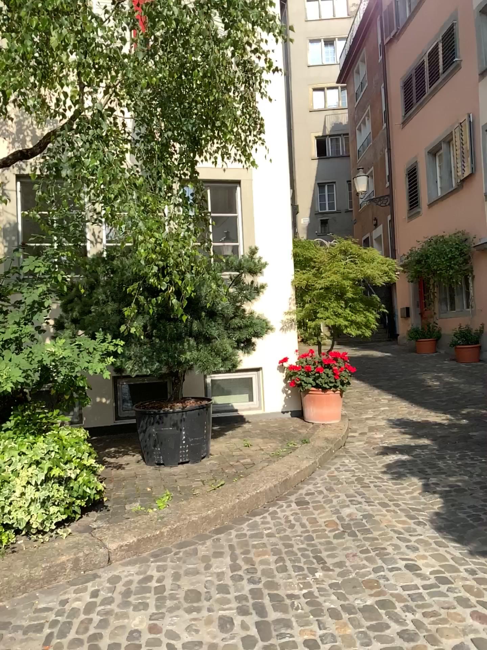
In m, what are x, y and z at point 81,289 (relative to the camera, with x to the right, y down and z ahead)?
(-1.33, -0.27, 4.43)

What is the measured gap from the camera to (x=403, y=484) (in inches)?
170

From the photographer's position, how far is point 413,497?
4.03 meters

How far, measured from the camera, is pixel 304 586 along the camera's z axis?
9.13 ft

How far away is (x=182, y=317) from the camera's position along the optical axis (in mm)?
4531

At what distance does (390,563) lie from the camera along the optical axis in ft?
9.76

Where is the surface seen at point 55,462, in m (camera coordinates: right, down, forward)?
(-1.21, 0.89, 3.47)

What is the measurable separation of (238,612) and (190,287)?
2086 mm

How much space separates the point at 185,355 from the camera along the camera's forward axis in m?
4.55

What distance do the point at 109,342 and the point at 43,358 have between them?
1.99 ft

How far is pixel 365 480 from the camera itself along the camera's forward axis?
447cm

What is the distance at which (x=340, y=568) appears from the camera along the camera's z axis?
9.68ft

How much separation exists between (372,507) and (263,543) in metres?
0.93

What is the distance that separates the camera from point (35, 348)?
3686 mm

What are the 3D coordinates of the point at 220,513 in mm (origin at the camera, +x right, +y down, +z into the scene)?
(-166, 1319, 3770)
